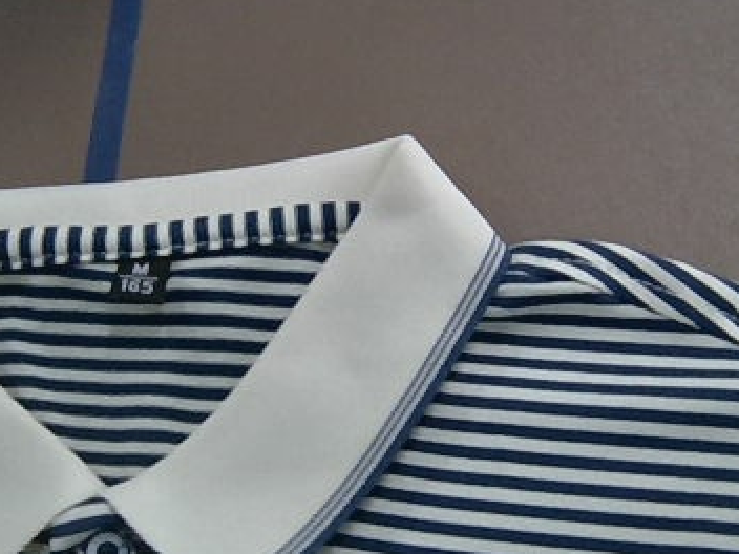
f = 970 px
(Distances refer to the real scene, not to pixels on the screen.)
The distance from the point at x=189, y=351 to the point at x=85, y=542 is 5.4 centimeters.
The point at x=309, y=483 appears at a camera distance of 22.3 centimeters.
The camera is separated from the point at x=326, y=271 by 24.4 centimeters.
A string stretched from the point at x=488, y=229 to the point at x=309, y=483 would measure 7.8 centimeters.
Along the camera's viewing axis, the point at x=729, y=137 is 25.9 centimeters out.
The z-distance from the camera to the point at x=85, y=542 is 22.4 centimeters.
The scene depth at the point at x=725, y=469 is 21.9 centimeters.
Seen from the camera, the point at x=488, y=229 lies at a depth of 24.7 centimeters.
